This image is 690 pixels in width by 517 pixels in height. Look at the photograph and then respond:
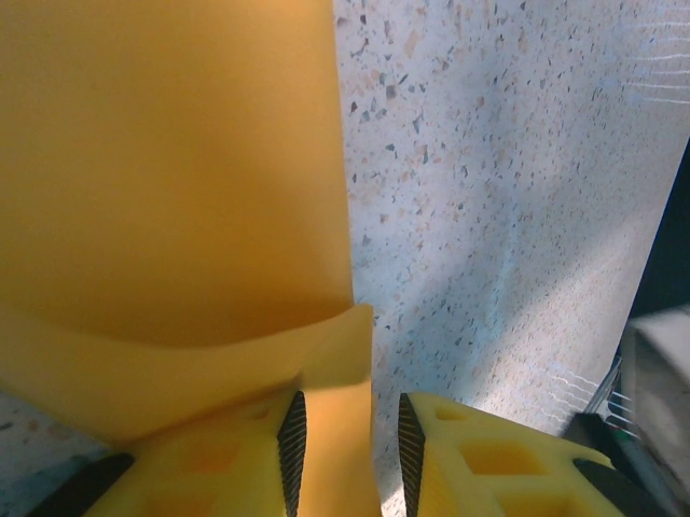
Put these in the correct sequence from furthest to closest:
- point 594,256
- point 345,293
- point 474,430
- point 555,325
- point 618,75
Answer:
point 594,256
point 555,325
point 618,75
point 345,293
point 474,430

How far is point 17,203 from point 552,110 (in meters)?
0.167

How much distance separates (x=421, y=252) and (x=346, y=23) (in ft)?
0.203

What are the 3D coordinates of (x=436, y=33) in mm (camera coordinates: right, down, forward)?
(21, -51, 94)

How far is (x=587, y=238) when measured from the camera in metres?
0.254

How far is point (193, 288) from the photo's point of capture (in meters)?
0.067

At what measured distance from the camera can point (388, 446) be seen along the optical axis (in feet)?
0.453

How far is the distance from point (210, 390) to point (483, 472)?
0.162ft

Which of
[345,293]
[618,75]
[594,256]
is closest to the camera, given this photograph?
[345,293]

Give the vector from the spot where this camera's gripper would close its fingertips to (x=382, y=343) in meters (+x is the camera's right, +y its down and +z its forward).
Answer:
(0.009, -0.011, 0.023)

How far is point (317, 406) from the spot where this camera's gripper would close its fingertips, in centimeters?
0.9

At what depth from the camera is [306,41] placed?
69mm

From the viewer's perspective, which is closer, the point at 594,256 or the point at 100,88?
the point at 100,88

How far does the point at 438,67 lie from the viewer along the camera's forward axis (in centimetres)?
9.8

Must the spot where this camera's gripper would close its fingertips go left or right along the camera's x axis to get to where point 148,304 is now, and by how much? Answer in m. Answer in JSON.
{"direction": "left", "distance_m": 0.031}

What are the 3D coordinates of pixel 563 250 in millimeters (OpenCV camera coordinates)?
(117, -4, 223)

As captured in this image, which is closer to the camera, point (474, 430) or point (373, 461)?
point (474, 430)

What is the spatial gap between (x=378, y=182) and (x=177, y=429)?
2.50 inches

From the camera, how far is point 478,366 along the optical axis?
178mm

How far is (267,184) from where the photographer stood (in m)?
0.071

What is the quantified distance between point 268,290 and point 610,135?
22.9 centimetres

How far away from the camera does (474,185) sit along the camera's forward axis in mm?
129

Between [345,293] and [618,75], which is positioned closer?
[345,293]

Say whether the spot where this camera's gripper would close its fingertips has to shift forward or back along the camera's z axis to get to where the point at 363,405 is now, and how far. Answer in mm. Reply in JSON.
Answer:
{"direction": "forward", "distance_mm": 20}

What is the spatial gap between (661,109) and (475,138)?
0.283m

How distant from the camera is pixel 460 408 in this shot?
0.259ft

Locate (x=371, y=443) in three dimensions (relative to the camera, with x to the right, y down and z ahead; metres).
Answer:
(0.008, 0.054, 0.122)
